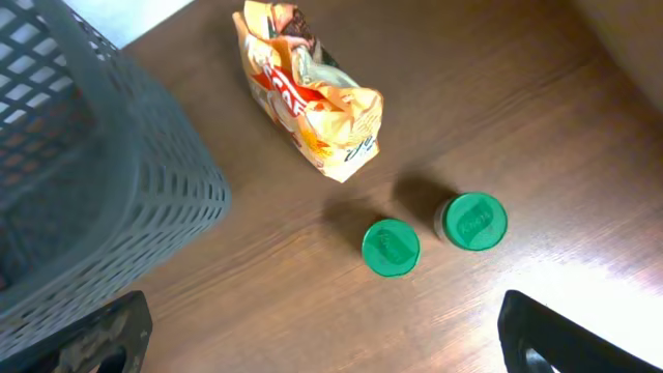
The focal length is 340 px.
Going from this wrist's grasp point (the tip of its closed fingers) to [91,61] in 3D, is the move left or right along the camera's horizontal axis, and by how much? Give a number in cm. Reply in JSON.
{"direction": "left", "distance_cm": 16.2}

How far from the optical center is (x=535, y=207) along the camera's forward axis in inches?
17.27

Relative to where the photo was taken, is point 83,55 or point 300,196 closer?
point 83,55

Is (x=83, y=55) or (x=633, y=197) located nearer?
(x=83, y=55)

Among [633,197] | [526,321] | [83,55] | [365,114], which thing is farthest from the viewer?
[633,197]

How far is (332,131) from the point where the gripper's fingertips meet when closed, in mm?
251

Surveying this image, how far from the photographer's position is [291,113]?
363 mm

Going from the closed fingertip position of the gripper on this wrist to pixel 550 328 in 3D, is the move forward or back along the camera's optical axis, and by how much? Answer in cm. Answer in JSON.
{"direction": "back", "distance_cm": 2.2}

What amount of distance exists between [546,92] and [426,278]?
0.983 feet

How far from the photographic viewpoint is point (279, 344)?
0.466 metres

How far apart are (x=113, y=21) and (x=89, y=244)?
449 mm

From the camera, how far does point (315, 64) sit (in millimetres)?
365

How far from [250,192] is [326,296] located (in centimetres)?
18.5

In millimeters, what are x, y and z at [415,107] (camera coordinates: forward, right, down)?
(475, 124, -110)

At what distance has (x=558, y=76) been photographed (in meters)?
0.452

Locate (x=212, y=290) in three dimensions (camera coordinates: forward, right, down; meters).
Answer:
(0.487, -0.168, 0.153)

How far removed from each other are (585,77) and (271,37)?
0.417 meters

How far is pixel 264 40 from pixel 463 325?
42.2cm

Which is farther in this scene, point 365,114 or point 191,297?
point 191,297

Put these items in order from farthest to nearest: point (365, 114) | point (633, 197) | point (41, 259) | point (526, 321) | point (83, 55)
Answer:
1. point (41, 259)
2. point (633, 197)
3. point (365, 114)
4. point (83, 55)
5. point (526, 321)

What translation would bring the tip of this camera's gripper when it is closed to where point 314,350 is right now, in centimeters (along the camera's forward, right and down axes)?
(36.4, -1.9, 19.2)

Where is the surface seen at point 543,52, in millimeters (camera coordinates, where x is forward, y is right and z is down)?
(459, 296, -183)

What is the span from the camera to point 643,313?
408 mm

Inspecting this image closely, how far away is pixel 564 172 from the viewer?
1.437 ft

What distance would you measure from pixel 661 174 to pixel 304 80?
0.464 m

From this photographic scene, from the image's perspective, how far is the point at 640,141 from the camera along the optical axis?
43.0 cm

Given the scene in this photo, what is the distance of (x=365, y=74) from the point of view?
1.606ft
